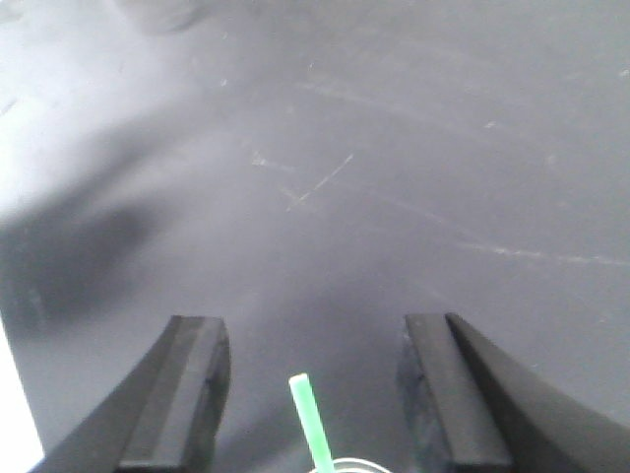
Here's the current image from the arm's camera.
Estimate how far from the lens the spot at [379, 295] is. [millimeters]
Close to 258 millimetres.
What's farther from the viewpoint: the spot at [369, 431] or the spot at [19, 37]?
The spot at [19, 37] sits farther back.
What's the depth of the spot at [589, 256] in this frame? [millimeters]
264 millimetres, roughly.
Say the depth of the spot at [574, 281]. [millimeters]
It's roughly 258 millimetres from the lens.
Give the depth of the spot at [282, 292] relative to the camera. [millimeters]
The camera is 261 millimetres from the spot at [282, 292].
Q: distance between the spot at [282, 292] and the spot at [19, 37]? [millimeters]
Straight line: 277 millimetres.
